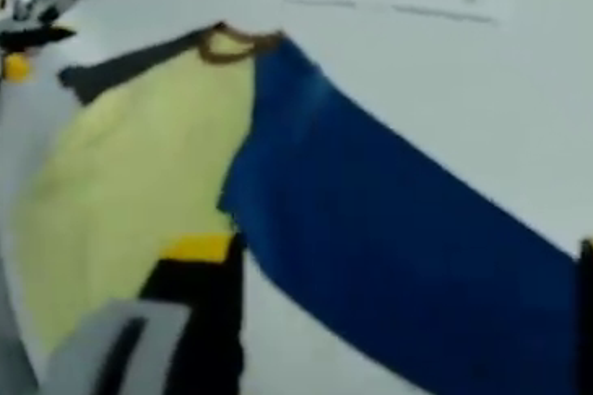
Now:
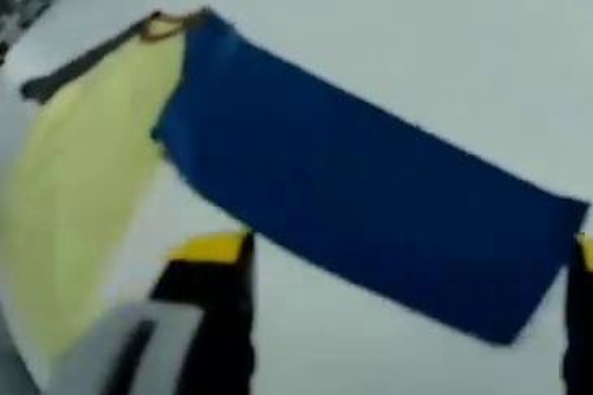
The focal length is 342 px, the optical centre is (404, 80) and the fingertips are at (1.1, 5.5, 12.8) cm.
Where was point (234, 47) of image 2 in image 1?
[323, 96]
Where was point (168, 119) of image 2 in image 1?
[234, 181]
